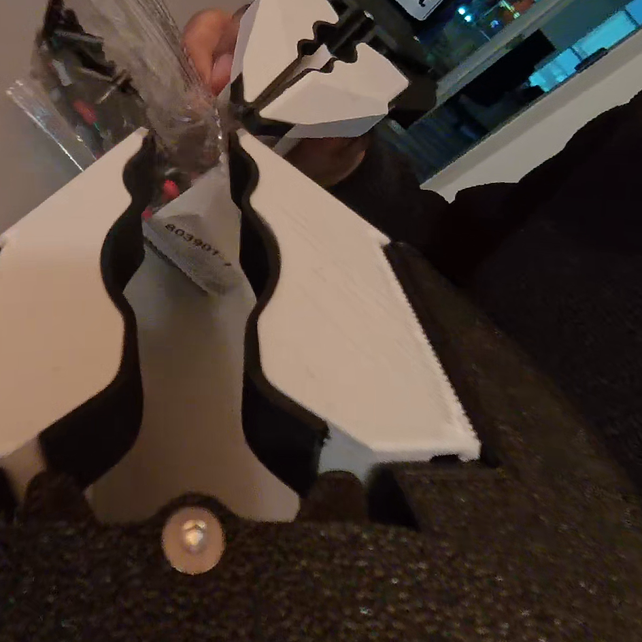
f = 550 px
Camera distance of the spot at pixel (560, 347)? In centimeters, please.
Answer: 29.3 centimeters
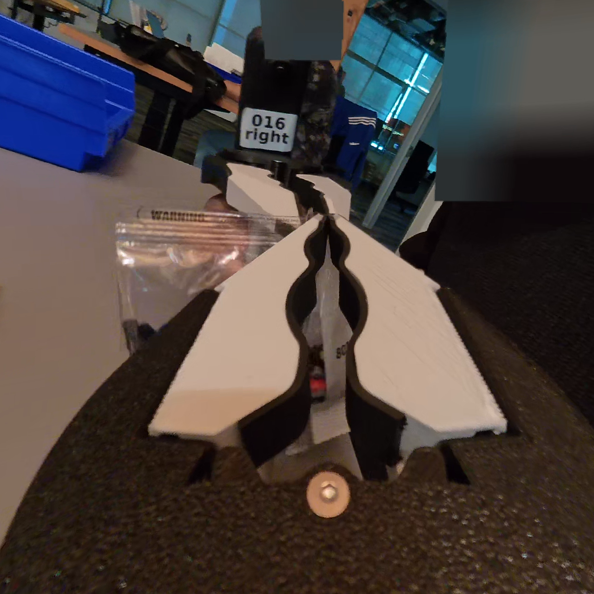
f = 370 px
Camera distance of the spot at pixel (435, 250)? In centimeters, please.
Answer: 33.6 centimeters
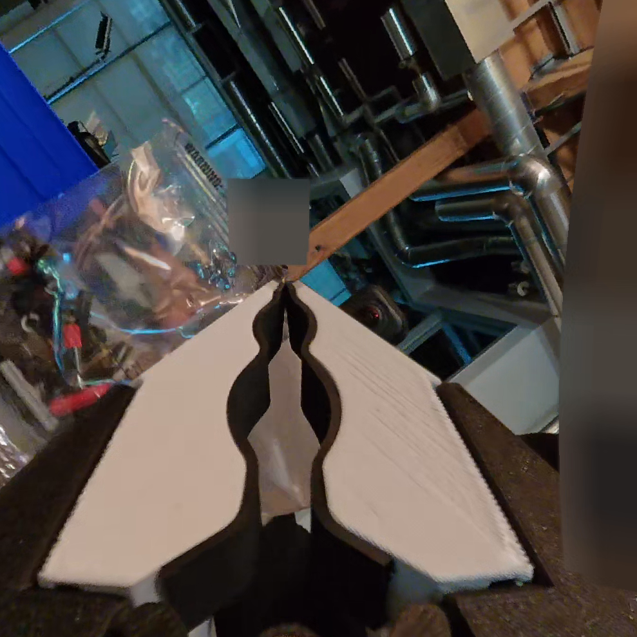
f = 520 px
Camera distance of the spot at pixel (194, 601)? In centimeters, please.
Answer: 6.7 centimeters
